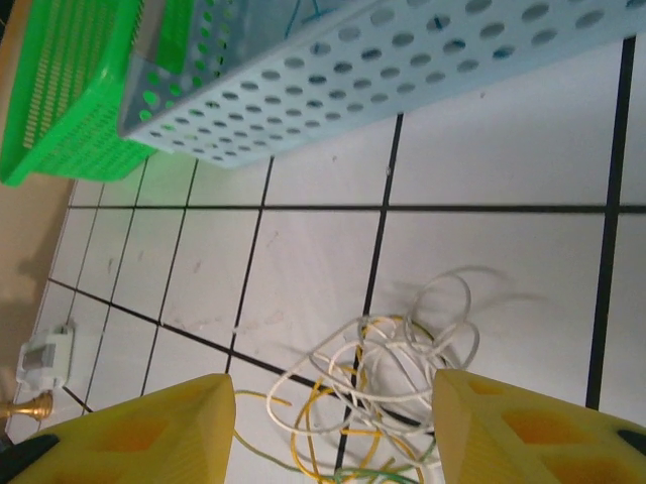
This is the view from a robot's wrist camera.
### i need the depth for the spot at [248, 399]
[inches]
9.7 inches

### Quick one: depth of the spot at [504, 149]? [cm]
17.8 centimetres

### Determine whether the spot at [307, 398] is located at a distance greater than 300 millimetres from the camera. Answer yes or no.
no

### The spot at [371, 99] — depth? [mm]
201 millimetres

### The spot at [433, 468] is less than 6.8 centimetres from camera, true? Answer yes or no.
no

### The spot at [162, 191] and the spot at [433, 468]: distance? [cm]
32.4 centimetres

